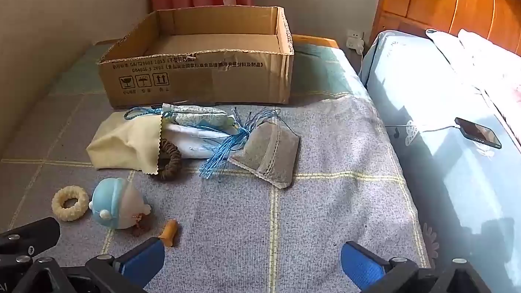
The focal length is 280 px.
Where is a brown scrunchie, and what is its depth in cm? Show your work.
Position in the image: (169, 152)
Endpoints: (168, 180), (171, 142)
Apparent size = √((171 - 168)² + (180 - 142)²) = 38 px
Actual size ≈ 3.8 cm
Distance = focal length × actual size / apparent size = 280 × 3.8 / 38 = 28.0 cm
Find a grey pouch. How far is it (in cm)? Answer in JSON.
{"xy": [267, 155], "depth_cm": 26.8}
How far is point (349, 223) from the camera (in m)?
0.242
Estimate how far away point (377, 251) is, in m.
0.224
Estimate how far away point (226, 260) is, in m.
0.220
